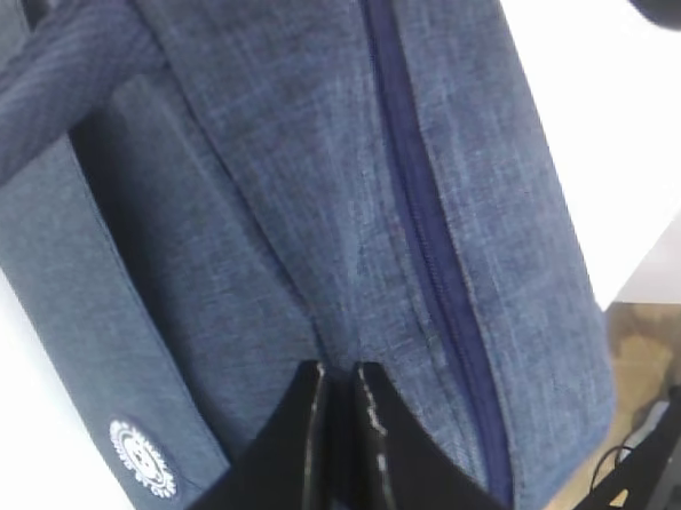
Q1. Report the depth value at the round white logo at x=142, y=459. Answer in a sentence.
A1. The depth is 18.8 cm.

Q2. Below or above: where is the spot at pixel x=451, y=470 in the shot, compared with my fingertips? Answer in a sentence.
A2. The spot at pixel x=451, y=470 appears below the fingertips in the shot.

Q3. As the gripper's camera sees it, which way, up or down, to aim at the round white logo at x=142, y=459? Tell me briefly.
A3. Down, in the image.

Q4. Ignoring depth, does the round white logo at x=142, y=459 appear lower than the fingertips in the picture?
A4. Yes.

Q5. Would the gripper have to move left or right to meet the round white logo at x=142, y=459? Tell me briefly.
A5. Should be left.

